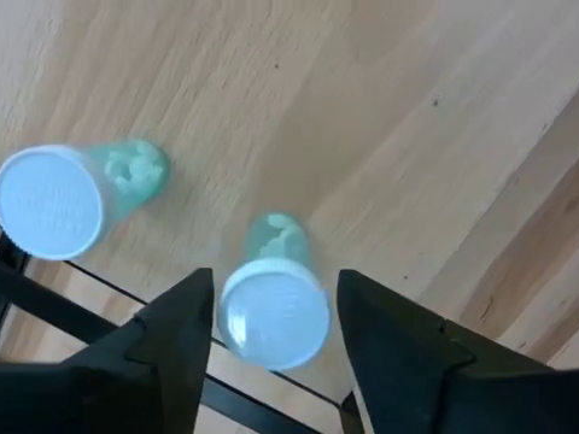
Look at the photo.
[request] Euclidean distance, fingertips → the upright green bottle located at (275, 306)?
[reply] 1.9 centimeters
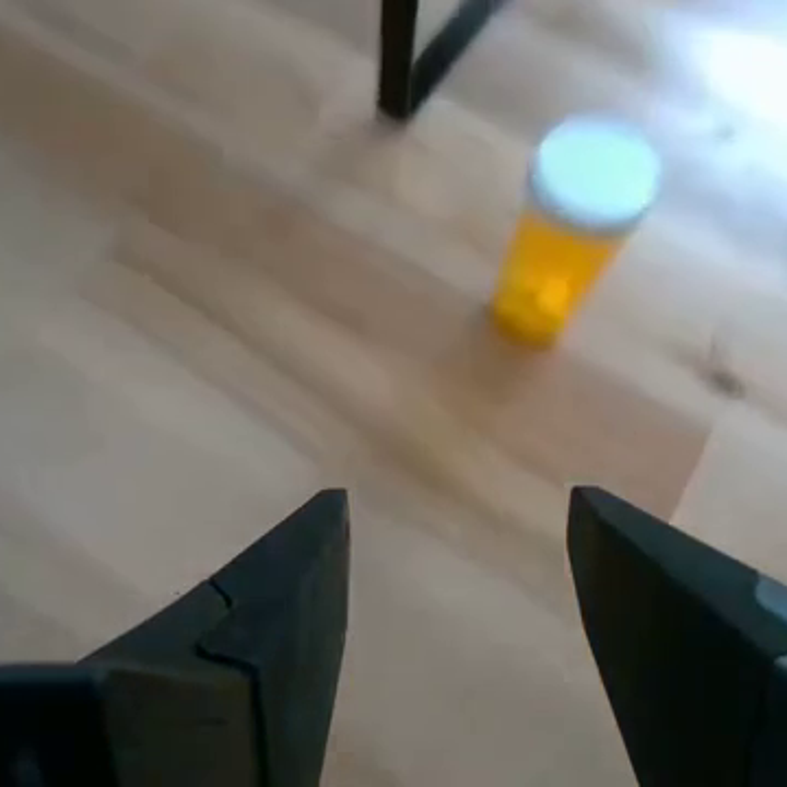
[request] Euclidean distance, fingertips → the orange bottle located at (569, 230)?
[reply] 6.8 centimeters
